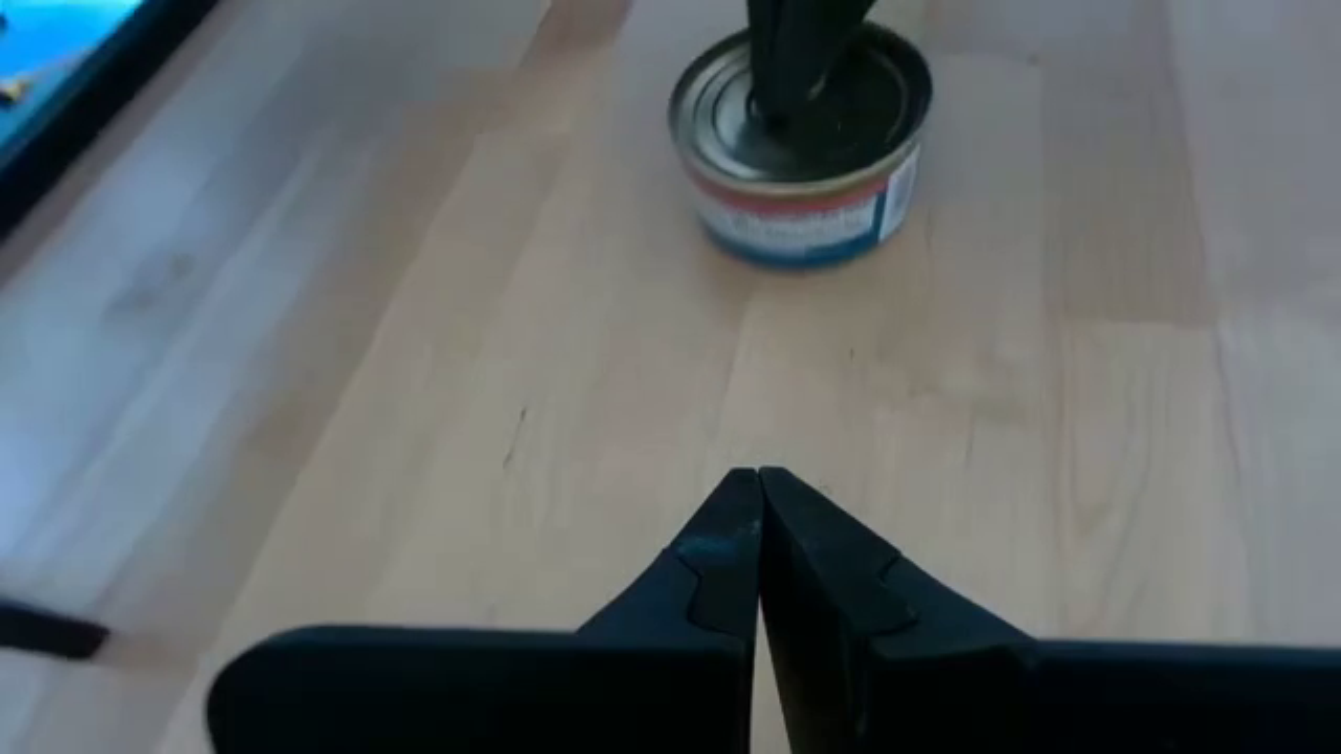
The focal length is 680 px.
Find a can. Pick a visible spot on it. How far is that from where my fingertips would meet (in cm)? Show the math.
Where the fingertips would meet: at (739, 502), depth ≈ 11.0 cm
Can: at (799, 187), depth ≈ 20.6 cm
Forward = object depth − fingertip depth = 20.6 − 11.0 = 9.6 cm
Right of the fingertips ≈ 2.7 cm
Down from the fingertips ≈ -7.9 cm
Total distance = √(forward² + right² + down²) = √(9.6² + 2.7² + (-7.9)²) = 12.7 cm
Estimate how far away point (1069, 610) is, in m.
0.170
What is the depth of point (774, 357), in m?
0.222
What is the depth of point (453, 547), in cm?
20.8
